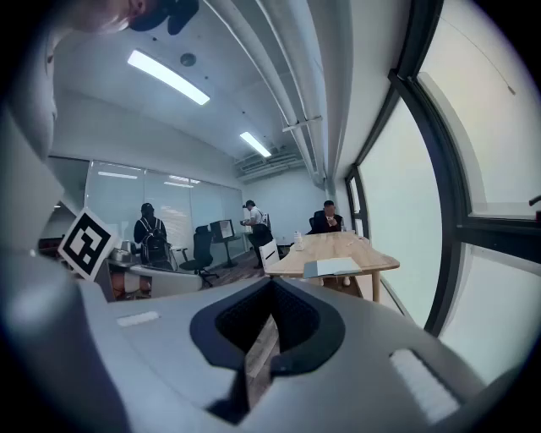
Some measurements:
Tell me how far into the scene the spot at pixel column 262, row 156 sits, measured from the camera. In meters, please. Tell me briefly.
The camera is 3.79 metres from the spot at pixel column 262, row 156.
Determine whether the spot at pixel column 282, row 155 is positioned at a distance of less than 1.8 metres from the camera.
No.
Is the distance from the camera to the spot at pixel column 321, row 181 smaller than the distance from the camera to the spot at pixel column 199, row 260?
No.
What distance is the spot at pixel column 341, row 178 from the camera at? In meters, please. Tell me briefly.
Roughly 2.61 metres from the viewpoint.
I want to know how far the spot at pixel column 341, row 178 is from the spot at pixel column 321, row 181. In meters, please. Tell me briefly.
~0.93 metres
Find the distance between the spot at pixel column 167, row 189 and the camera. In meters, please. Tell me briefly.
2.27 metres or so.
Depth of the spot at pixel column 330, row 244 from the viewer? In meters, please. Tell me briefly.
Looks like 1.14 metres.
